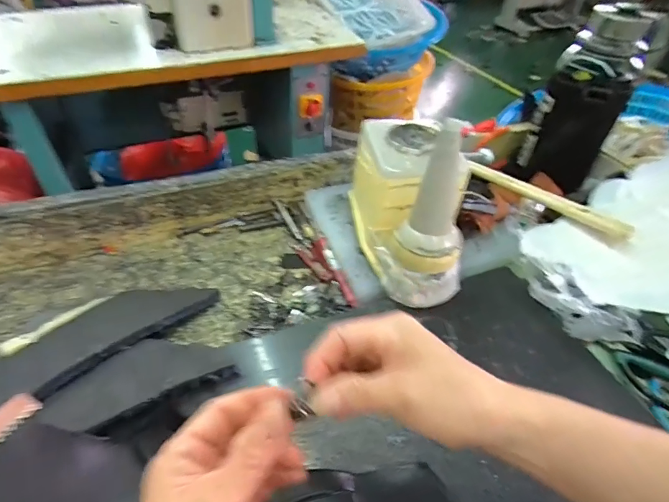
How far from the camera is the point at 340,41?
1.292 metres

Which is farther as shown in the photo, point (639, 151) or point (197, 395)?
point (639, 151)

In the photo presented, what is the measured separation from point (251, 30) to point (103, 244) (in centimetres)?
86.5

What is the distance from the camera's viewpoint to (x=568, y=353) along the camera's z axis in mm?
435

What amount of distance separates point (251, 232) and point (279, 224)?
0.044 m

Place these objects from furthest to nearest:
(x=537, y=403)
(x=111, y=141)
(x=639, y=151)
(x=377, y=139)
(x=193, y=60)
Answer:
1. (x=111, y=141)
2. (x=193, y=60)
3. (x=639, y=151)
4. (x=377, y=139)
5. (x=537, y=403)

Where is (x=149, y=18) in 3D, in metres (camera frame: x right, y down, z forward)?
(-0.610, -0.762, 1.340)

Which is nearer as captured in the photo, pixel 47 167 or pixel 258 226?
pixel 258 226

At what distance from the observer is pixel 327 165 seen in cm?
60.8

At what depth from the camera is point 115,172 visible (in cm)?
173.8

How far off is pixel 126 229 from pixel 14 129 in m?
0.784

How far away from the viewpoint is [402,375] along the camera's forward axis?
0.227m

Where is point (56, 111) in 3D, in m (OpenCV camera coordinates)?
(-1.036, -0.517, 1.503)

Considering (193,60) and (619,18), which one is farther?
(193,60)

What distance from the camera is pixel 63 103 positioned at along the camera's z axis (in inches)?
58.62

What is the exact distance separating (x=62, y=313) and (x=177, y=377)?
0.178 m

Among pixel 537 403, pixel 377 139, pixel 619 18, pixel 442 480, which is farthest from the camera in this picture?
pixel 619 18

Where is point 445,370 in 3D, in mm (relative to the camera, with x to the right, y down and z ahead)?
(60, 65, 230)

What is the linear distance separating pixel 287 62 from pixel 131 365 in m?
1.078

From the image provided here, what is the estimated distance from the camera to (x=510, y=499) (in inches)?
13.17

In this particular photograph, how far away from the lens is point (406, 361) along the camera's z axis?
0.759 ft

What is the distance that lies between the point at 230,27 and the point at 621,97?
0.958 meters

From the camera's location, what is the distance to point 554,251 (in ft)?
1.636
